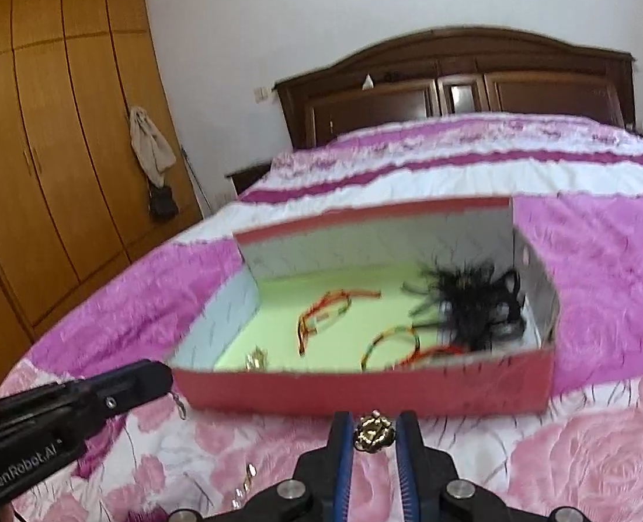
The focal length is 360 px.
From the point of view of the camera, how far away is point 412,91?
1.742 meters

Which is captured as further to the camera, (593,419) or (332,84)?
(332,84)

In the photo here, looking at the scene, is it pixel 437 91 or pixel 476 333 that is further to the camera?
pixel 437 91

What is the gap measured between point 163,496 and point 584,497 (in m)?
0.257

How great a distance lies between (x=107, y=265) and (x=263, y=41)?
1.618 meters

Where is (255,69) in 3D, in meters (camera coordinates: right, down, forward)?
(-0.450, -1.240, 2.037)

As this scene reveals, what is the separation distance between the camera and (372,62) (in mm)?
1792

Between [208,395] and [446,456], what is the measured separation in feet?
0.699

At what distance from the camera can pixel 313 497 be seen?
2.80 inches

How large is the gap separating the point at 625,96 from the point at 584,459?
220.7 cm

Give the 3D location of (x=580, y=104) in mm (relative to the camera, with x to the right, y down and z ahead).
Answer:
(1276, -909, 1388)

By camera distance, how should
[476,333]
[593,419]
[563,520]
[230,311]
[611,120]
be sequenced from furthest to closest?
[611,120] → [230,311] → [476,333] → [593,419] → [563,520]

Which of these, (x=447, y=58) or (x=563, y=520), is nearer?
(x=563, y=520)

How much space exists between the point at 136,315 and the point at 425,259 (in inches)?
15.91

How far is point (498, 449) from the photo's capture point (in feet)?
0.508

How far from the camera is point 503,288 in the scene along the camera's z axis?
22.6cm

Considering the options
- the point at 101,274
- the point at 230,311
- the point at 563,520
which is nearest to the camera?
the point at 563,520

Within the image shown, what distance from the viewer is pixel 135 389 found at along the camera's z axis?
14.5 centimetres

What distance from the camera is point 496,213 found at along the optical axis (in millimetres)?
273

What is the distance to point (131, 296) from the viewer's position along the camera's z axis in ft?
1.879

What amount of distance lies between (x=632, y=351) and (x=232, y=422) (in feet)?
0.971

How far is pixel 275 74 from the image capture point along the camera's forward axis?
2.022 m

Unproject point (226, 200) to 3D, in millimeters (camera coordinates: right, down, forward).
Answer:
(-691, -451, 2528)
